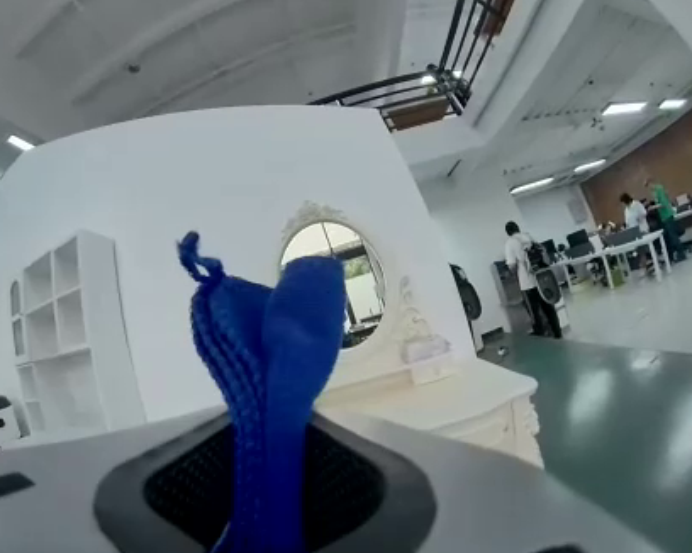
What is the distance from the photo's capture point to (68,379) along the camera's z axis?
0.865 metres

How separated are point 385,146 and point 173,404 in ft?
5.434

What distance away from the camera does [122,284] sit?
3.485ft

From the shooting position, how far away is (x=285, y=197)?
3.688 feet

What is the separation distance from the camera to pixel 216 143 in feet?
3.853

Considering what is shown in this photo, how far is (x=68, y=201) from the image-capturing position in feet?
3.622

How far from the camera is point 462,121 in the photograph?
2996 mm

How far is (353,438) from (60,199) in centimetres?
241.4

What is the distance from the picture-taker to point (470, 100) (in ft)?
8.987

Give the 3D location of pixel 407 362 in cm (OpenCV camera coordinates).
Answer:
(23.9, 31.7, 96.4)

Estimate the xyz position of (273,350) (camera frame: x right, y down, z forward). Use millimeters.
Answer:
(-25, 26, 86)

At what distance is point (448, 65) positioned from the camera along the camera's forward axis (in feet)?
10.005

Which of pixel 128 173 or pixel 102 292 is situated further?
pixel 128 173

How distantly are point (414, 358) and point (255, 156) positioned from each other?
1165mm

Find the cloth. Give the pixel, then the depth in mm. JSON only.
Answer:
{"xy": [265, 409], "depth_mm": 78}

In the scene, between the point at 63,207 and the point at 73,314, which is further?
the point at 63,207

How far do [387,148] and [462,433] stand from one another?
1176mm

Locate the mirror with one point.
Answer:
[351,272]
